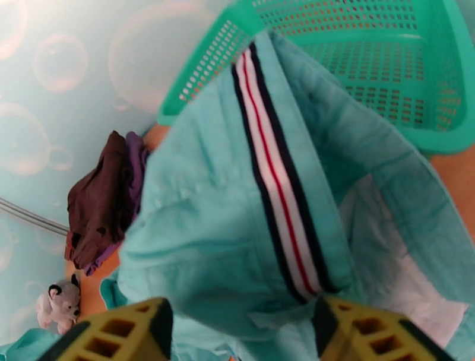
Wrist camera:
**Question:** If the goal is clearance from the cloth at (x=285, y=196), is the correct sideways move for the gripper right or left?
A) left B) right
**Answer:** A

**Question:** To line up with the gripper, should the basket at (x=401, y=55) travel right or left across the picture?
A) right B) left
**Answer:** B

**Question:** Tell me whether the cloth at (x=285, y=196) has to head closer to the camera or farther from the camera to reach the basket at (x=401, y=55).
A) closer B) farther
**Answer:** B

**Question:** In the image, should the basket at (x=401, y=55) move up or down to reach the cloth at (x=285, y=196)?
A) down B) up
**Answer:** A

